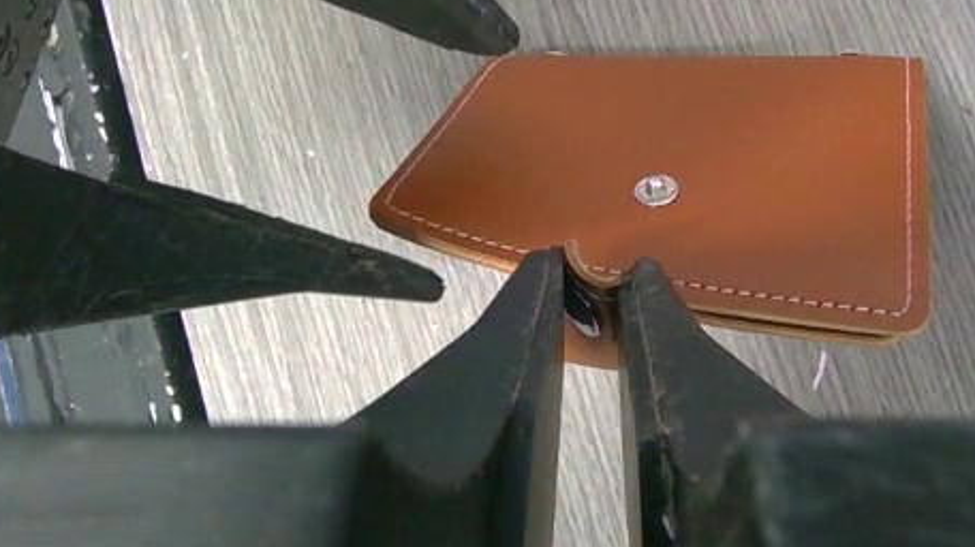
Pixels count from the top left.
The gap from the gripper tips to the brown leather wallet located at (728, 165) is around 1.8 inches.
